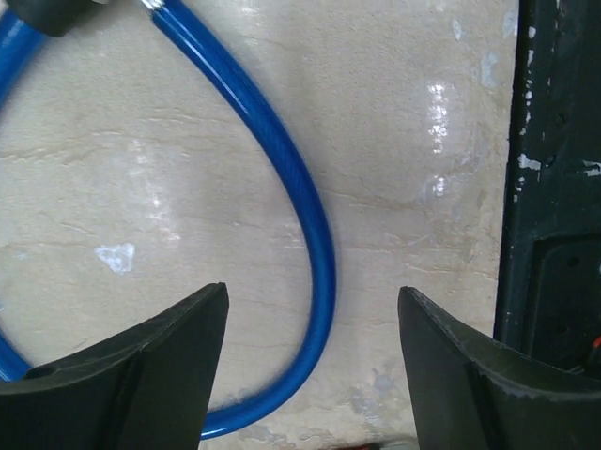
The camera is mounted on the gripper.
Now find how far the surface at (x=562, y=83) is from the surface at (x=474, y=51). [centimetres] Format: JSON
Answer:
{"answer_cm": 3.8}
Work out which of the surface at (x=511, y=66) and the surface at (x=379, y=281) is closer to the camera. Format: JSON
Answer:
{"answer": "surface at (x=511, y=66)"}
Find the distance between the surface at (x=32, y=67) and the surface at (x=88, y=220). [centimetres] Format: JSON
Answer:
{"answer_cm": 6.3}
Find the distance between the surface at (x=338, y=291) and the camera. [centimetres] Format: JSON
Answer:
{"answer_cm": 19.8}
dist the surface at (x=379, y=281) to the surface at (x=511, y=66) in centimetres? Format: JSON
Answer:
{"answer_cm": 11.0}
